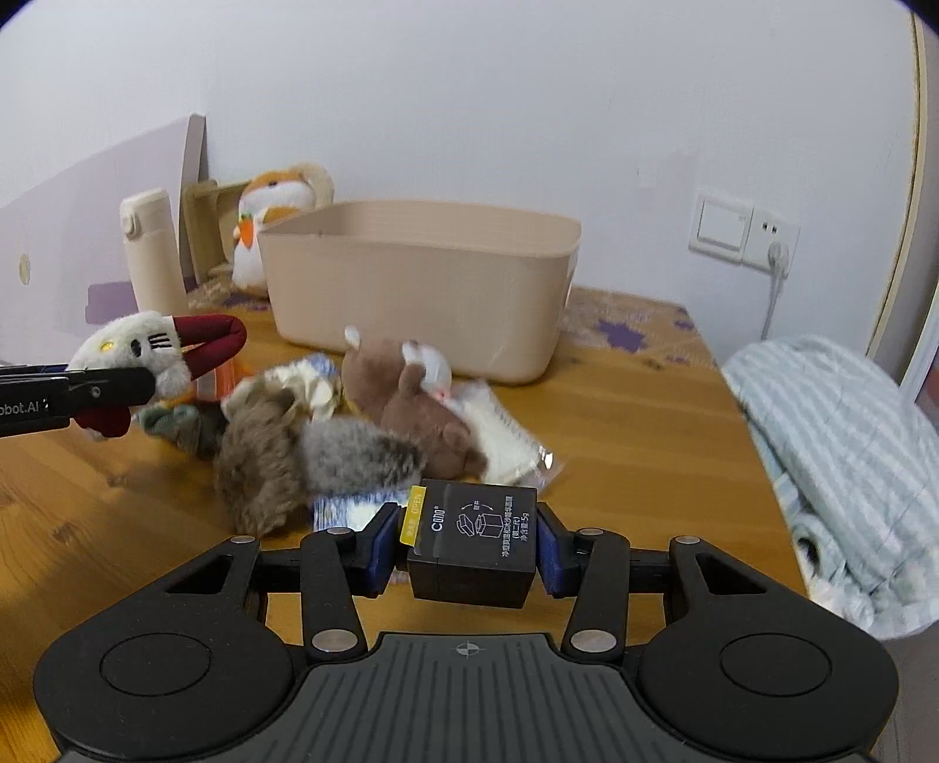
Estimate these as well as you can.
- Would moving the gripper rightward in the image take it from the brown plush toy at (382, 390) toward the wall socket?
= yes
- If a scanner swept across the photo starting from its left edge, which would it reach first, the wall socket or the small packet at (516, 456)?
= the small packet
- If the wall socket and the brown plush toy swapped places, would the wall socket look smaller to the camera afterward?
= no
